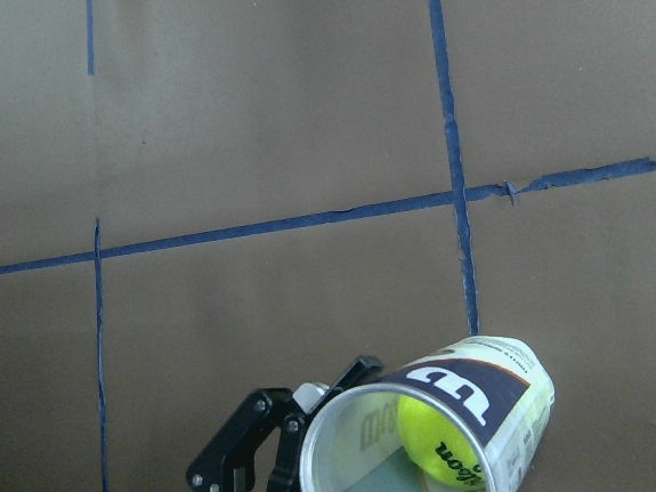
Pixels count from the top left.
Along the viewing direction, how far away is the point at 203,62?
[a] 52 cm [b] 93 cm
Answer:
[a] 52 cm
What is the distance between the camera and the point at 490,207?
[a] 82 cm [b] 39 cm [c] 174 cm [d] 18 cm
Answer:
[b] 39 cm
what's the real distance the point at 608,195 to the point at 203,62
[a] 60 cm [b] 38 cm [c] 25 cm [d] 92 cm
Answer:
[b] 38 cm
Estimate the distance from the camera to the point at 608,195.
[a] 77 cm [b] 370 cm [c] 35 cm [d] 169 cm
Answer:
[c] 35 cm
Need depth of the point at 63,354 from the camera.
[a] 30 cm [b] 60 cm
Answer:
[b] 60 cm
